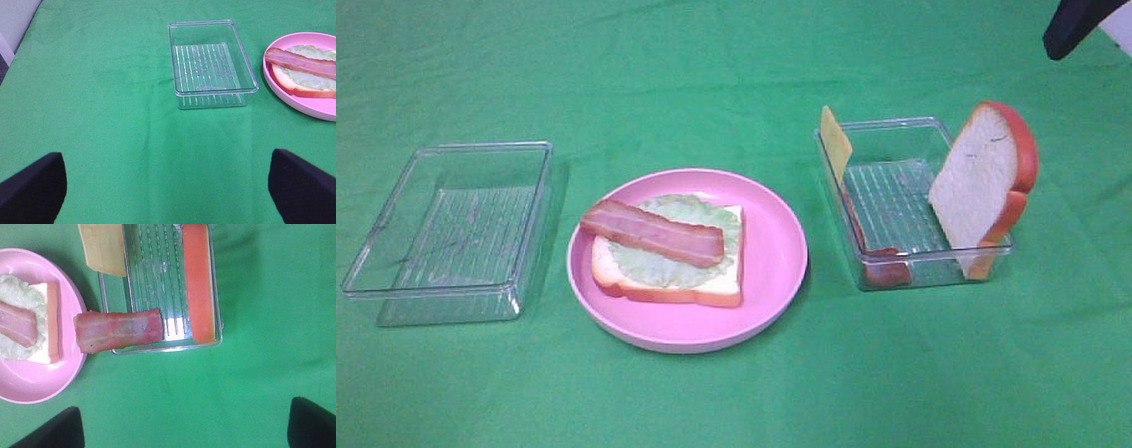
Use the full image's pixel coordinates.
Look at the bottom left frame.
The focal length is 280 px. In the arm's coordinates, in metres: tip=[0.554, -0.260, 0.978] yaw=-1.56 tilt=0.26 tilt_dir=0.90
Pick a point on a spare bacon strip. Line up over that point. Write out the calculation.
Spare bacon strip: at (118, 329)
Where the gripper would land: (214, 337)
Offset right in the picture ≈ -0.111 m
Offset up in the picture ≈ 0.010 m
Picture right, in the arm's axes = (cos(yaw), sin(yaw)) = (cos(-1.56), sin(-1.56)) = (0.011, -1.000)
Picture up, in the arm's axes = (-sin(yaw), cos(yaw)) = (1.000, 0.011)
Move = offset right × picture right + offset up × picture up = -0.111 × (0.011, -1.000) + 0.010 × (1.000, 0.011) = (0.009, 0.111) m
Target = tip + move = (0.554, -0.260) + (0.009, 0.111) = (0.563, -0.149) m
Distance to move = √(0.009² + 0.111²) = 0.111 m
Already lined up (within 0.02 m)? 0.111 ≥ 0.02, so no
